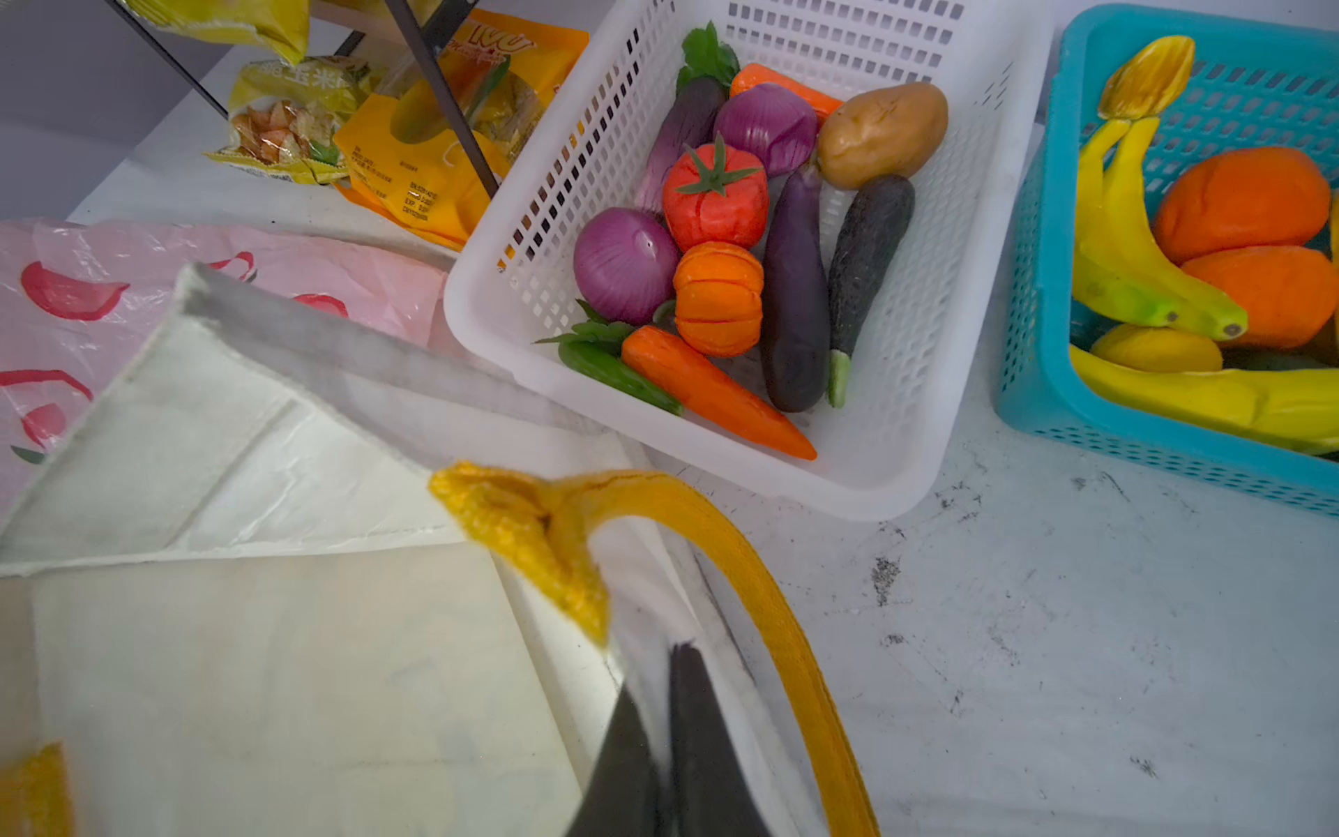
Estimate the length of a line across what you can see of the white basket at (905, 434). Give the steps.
Real span ≈ 26.3 cm
Edge pixels: (530, 140), (994, 274)
Span in the image = √((994 − 530)² + (274 − 140)²) = 483 px
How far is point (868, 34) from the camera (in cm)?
34.2
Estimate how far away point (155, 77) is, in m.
0.47
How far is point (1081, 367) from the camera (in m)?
0.26
